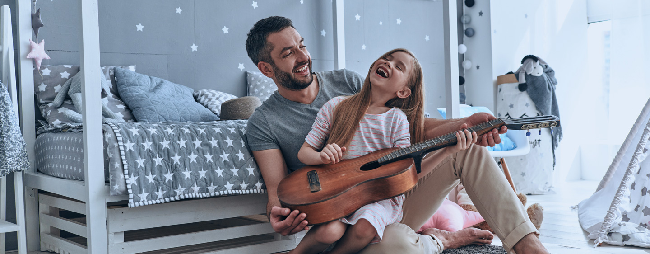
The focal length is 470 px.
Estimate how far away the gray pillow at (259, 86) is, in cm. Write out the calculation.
Endpoints: (246, 86), (277, 86)
Physical size ≈ 18.0 cm
Apparent size = 277 - 246 = 31 px
Depth = focal length × physical size / apparent size = 470 × 18.0 / 31 = 272.9 cm
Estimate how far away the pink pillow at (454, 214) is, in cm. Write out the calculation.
Endpoints: (424, 223), (484, 221)
Physical size ≈ 24.5 cm
Apparent size = √((484 - 424)² + (223 - 221)²) = 60 px
Depth = focal length × physical size / apparent size = 470 × 24.5 / 60 = 191.9 cm
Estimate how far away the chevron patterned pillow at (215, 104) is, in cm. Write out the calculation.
Endpoints: (193, 93), (238, 97)
Physical size ≈ 24.0 cm
Apparent size = √((238 - 193)² + (97 - 93)²) = 45 px
Depth = focal length × physical size / apparent size = 470 × 24.0 / 45 = 250.7 cm
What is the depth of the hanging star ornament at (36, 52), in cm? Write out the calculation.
Endpoints: (39, 43), (39, 70)
Physical size ≈ 11.7 cm
Apparent size = 70 - 43 = 27 px
Depth = focal length × physical size / apparent size = 470 × 11.7 / 27 = 203.7 cm
